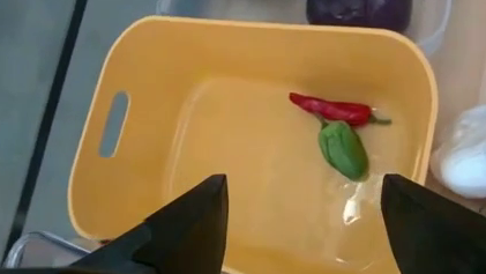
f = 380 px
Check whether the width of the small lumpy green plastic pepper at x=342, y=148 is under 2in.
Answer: Yes
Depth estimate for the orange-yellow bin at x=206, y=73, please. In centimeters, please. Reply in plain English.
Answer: From the viewpoint of this photo, the orange-yellow bin at x=206, y=73 is 29cm away.
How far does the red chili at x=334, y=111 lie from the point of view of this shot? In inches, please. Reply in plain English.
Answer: The red chili at x=334, y=111 lies at roughly 10in from the camera.
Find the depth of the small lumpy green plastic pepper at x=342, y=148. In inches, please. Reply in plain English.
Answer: In this image, the depth of the small lumpy green plastic pepper at x=342, y=148 is roughly 9in.
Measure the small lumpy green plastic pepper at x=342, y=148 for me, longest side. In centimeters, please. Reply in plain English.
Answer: Physically, the small lumpy green plastic pepper at x=342, y=148 is about 4cm in length.
